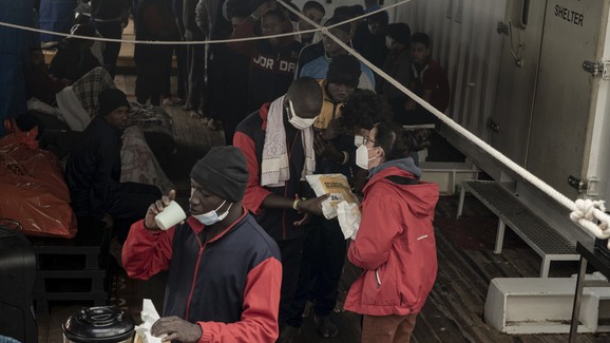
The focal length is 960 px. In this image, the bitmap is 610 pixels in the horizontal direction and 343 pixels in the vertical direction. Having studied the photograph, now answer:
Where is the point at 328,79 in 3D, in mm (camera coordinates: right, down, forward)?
(157, -603, 6344)

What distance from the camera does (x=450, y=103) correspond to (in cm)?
1059

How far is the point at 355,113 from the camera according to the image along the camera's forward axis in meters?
5.04

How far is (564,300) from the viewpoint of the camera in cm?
671

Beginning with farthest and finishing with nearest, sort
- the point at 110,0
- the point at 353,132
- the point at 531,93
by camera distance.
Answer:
the point at 110,0, the point at 531,93, the point at 353,132

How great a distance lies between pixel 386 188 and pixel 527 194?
3713 millimetres

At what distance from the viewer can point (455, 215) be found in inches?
356

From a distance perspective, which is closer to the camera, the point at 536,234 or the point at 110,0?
the point at 536,234

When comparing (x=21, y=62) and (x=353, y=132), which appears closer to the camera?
(x=353, y=132)

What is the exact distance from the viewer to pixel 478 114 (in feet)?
31.3

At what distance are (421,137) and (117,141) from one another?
2.21 m

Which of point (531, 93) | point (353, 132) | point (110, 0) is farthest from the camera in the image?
point (110, 0)

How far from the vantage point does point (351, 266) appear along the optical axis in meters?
7.91

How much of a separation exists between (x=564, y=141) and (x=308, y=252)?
93.9 inches

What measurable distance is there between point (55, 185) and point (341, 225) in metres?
2.53

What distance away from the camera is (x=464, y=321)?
684 cm

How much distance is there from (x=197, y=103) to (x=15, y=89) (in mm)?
4516

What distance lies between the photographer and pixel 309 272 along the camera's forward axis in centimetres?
619

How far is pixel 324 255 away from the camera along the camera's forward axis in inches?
247

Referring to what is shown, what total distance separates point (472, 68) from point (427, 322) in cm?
380

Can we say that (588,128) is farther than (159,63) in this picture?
No

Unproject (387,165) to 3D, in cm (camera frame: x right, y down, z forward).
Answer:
(42, -3, 487)

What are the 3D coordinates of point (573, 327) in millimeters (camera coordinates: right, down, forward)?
(1642, 954, 5819)
